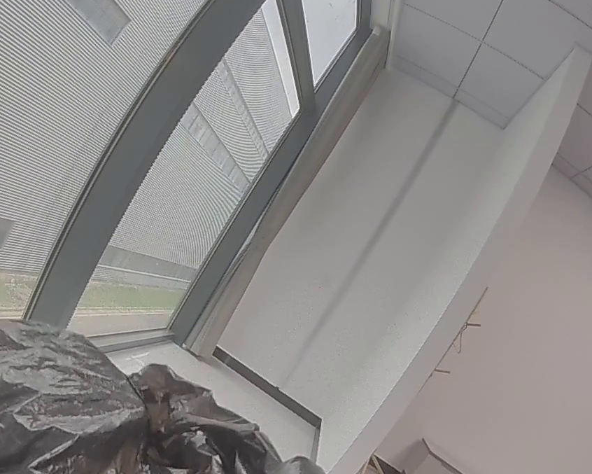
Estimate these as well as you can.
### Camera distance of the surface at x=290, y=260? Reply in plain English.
2.92 metres.

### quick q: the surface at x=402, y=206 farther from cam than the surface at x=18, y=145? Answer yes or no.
Yes.

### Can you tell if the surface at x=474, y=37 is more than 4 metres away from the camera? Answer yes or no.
No.

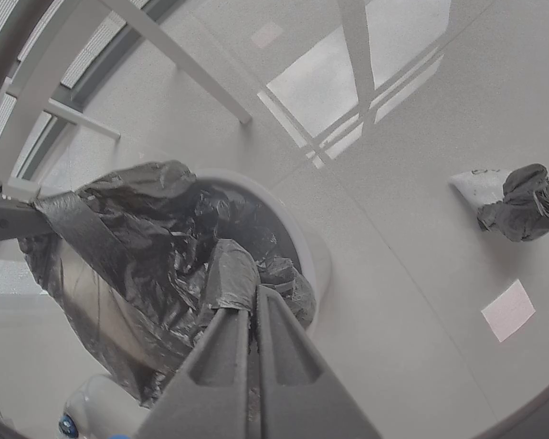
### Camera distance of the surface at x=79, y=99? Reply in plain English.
0.81 metres.

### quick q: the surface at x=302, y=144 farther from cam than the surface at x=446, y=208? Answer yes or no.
Yes.

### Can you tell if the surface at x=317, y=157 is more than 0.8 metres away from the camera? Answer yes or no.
No.

